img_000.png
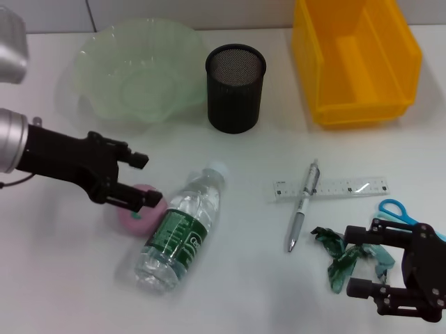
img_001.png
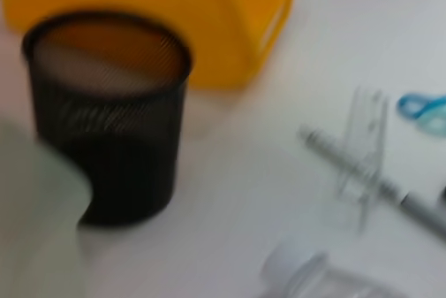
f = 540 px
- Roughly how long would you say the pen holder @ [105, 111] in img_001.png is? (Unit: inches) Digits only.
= 4.8
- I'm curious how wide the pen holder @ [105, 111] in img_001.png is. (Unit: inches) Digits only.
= 2.9
